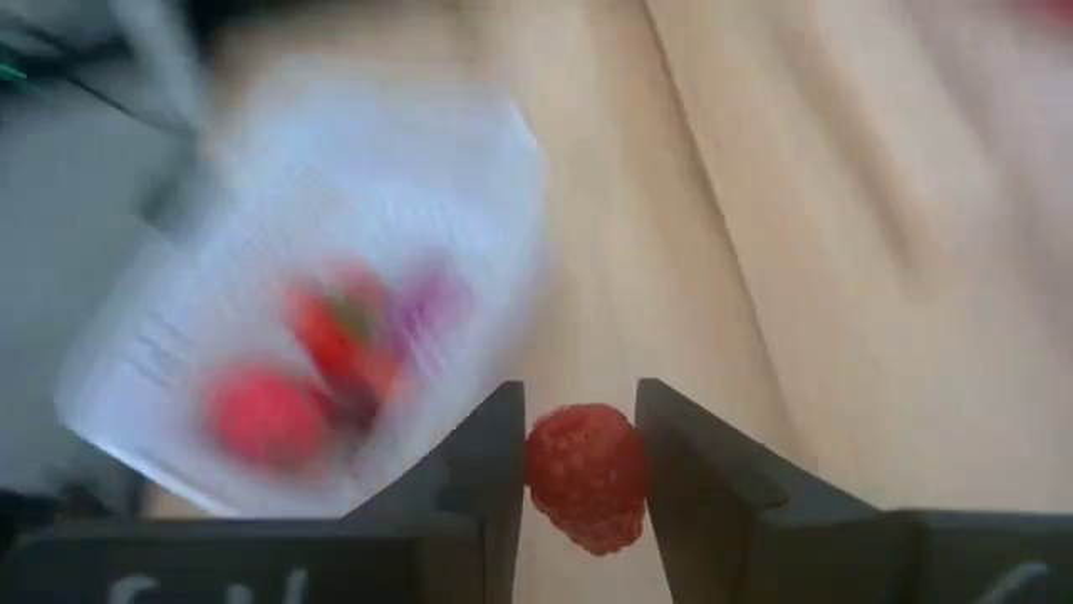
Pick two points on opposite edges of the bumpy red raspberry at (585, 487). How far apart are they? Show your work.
True size ≈ 2.6 cm
Edge pixels: (585, 405), (585, 549)
Apparent size = 549 - 405 = 144 px
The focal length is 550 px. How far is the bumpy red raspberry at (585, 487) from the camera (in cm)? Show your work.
Distance = focal length * true size / apparent size = 550 * 2.6 / 144 = 9.9 cm
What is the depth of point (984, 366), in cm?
21.7
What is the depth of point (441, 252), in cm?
29.1
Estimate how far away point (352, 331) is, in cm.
28.1
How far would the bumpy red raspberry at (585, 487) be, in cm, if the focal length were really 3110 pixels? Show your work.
Distance = focal length * true size / apparent size = 3110 * 2.6 / 144 = 56.2 cm
